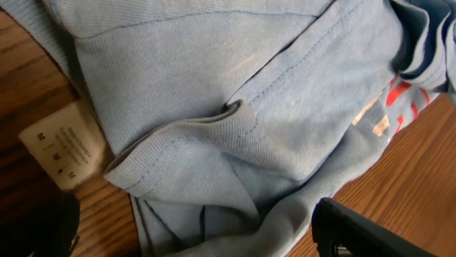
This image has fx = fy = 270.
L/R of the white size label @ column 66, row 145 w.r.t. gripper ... left
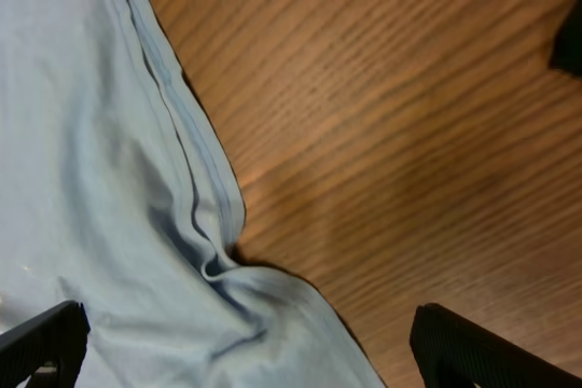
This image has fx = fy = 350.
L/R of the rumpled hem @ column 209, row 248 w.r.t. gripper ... left
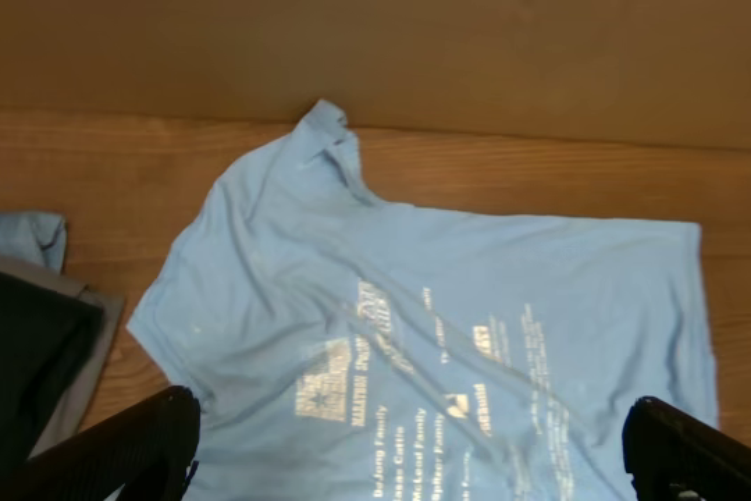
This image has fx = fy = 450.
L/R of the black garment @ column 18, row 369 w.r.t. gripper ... left
